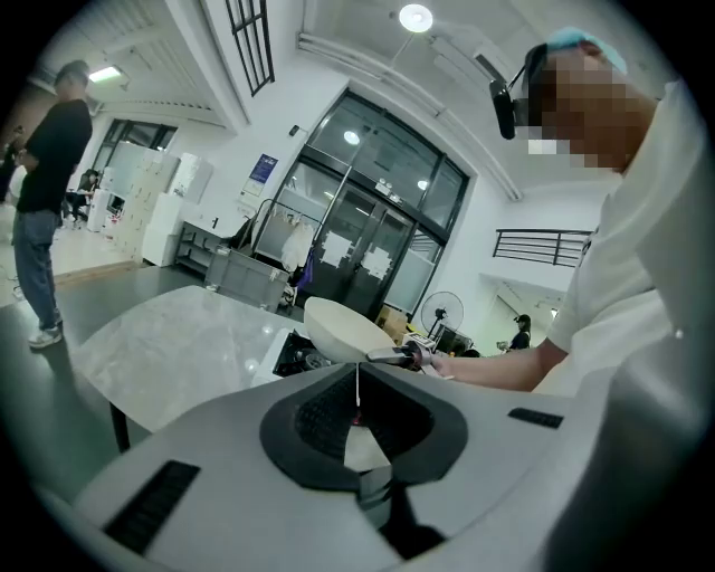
Question: How far is the point at (368, 277) located from the point at (223, 287)?
(a) 1.8 feet
(b) 3.8 feet
(c) 0.9 feet
(d) 7.8 feet
Answer: d

Question: Quick one: the point at (415, 244) nearer the lens than the point at (289, 269)?
(a) No
(b) Yes
Answer: a

Question: Need depth of the point at (368, 277) from the camera.
(a) 6.4 feet
(b) 10.6 feet
Answer: b

Question: please estimate depth for the point at (356, 156)
(a) 9.1 feet
(b) 16.8 feet
Answer: a

Question: From the viewpoint of this shot, is the point at (223, 287) under 15 feet away?
(a) Yes
(b) No
Answer: a

Question: Tell me how far it is between the point at (379, 142) and the point at (415, 244).
(a) 3.5 feet
(b) 15.6 feet
(c) 7.4 feet
Answer: c

